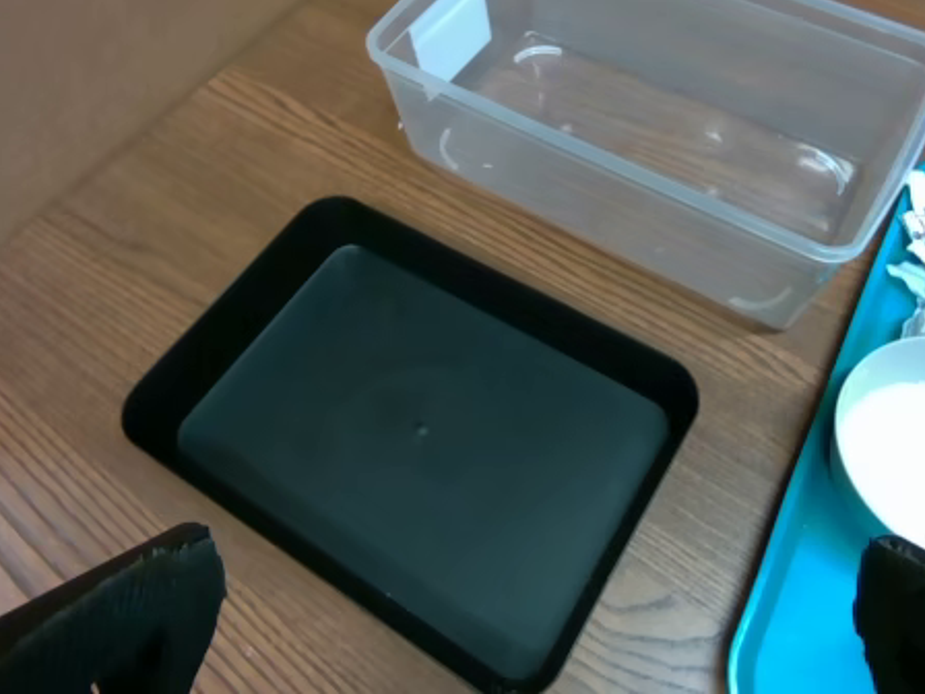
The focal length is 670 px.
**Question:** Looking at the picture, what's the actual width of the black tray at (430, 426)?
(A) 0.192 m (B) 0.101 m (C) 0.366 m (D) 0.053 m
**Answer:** A

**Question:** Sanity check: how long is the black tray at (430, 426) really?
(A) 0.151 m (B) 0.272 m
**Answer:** B

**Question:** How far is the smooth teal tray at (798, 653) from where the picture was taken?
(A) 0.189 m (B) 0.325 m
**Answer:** B

